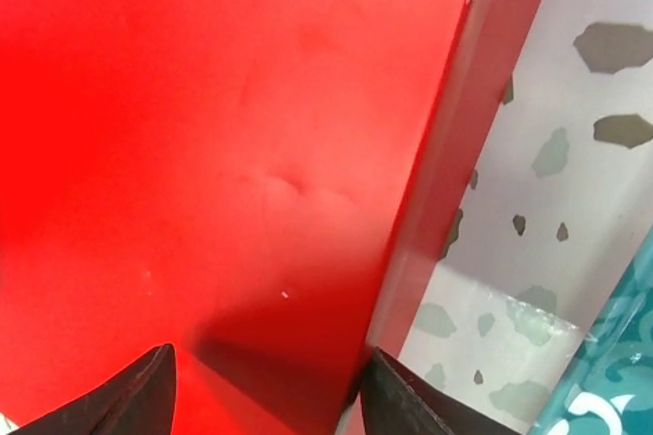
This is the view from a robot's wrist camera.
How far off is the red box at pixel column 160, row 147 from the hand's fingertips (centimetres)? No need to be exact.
6 centimetres
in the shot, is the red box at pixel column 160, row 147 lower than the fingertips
no
